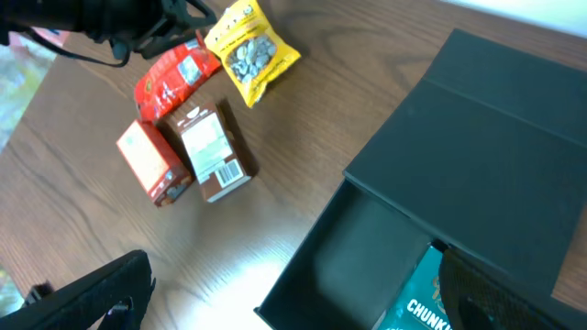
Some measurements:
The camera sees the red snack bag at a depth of 499 mm.
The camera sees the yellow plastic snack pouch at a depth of 456 mm.
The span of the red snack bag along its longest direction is 166 mm.
